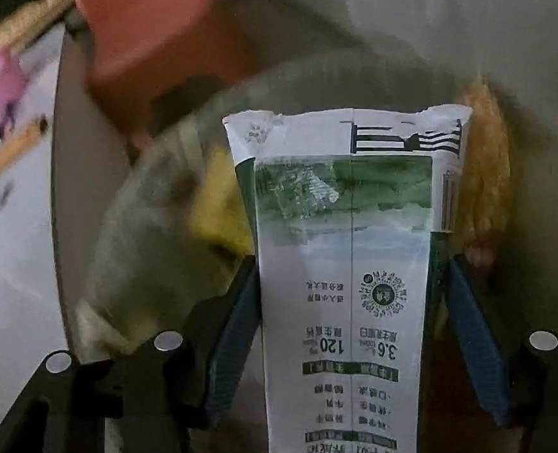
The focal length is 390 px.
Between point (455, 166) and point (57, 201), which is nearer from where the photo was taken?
point (455, 166)

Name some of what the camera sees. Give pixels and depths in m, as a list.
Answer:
- bin (144, 236): 0.172 m

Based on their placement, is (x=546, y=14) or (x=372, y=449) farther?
(x=546, y=14)

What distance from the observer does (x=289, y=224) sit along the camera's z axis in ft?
0.378

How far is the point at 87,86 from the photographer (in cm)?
72.4

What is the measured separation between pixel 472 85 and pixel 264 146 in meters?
0.088

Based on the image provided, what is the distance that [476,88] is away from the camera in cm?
13.4

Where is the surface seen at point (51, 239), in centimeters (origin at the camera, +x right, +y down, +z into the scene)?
(-24.5, 2.2, 37.2)

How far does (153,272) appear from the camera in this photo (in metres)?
0.169

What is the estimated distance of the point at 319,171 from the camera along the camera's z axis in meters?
0.113

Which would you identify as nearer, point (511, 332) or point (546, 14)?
point (511, 332)

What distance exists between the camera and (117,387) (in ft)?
0.254

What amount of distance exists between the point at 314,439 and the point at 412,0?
56.6cm

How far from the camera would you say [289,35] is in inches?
39.61

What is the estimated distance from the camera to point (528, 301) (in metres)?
0.128

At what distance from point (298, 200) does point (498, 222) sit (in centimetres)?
8.0

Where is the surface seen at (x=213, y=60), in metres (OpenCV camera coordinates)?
(-0.142, -0.330, 0.748)

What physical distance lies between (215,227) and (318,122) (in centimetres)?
7.8
